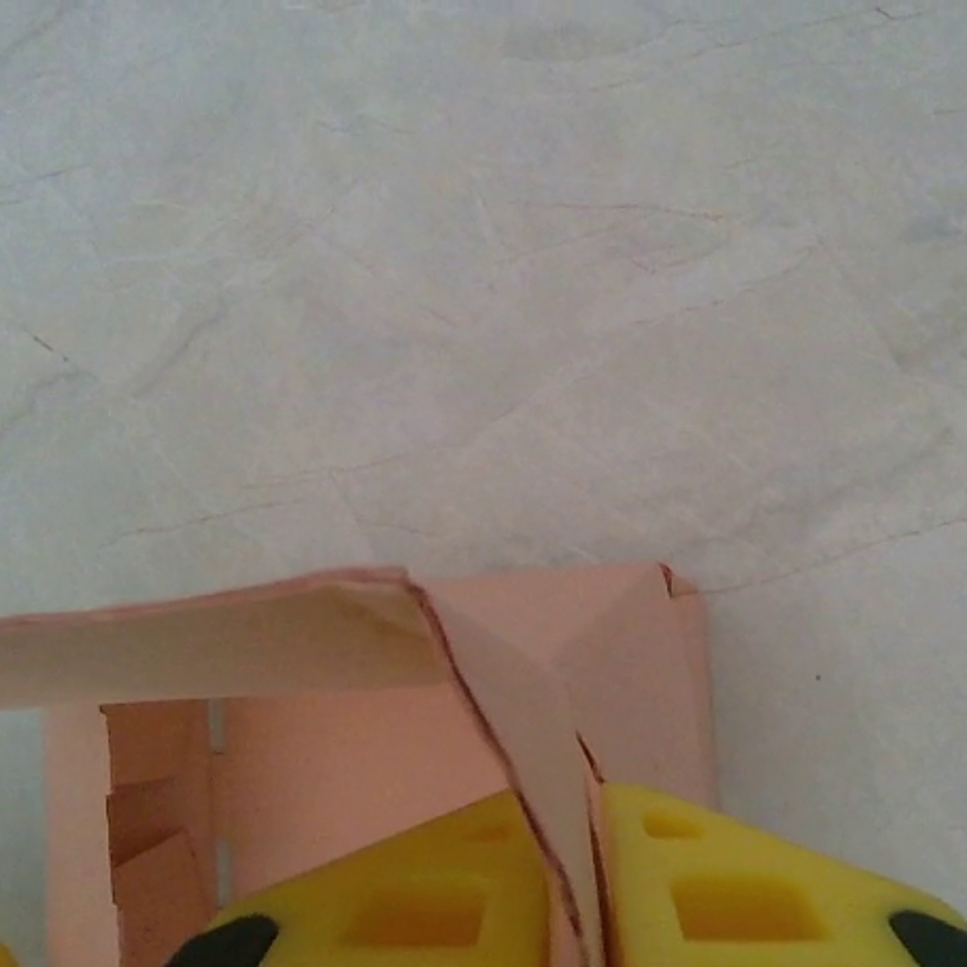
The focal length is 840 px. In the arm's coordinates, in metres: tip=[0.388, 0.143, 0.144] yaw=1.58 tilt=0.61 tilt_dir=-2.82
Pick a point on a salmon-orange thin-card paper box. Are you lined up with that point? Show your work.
Salmon-orange thin-card paper box: at (245, 734)
Spot straight below the gripper: (677, 707)
Offset right in the image ≈ -0.127 m
Offset up in the image ≈ -0.010 m
Image right, in the arm's axes = (cos(yaw), sin(yaw)) = (cos(1.58), sin(1.58)) = (-0.009, 1.000)
Image up, in the arm's axes = (-sin(yaw), cos(yaw)) = (-1.000, -0.009)
Move = offset right × image right + offset up × image up = -0.127 × (-0.009, 1.000) + (-0.010) × (-1.000, -0.009) = (0.011, -0.127) m
Target = tip + move = (0.388, 0.143) + (0.011, -0.127) = (0.399, 0.016) m
Distance to move = √(0.011² + (-0.127)²) = 0.127 m
Lined up (within 0.02 m)? 0.127 ≥ 0.02, so no
